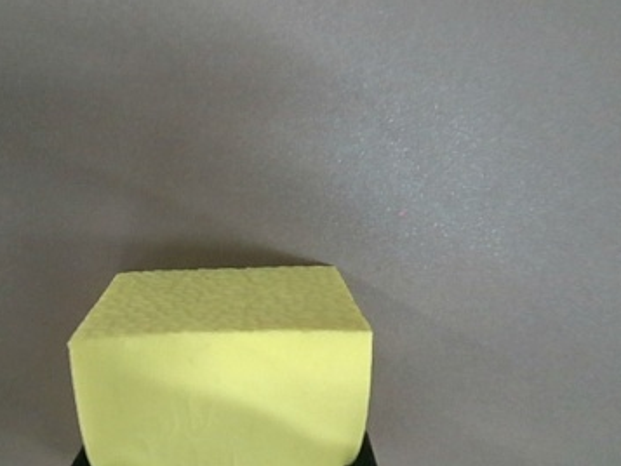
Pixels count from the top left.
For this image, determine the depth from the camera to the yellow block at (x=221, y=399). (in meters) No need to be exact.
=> 0.13 meters
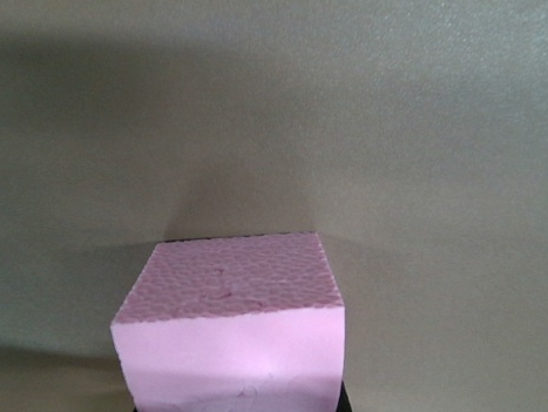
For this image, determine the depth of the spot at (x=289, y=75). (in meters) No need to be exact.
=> 0.15 meters
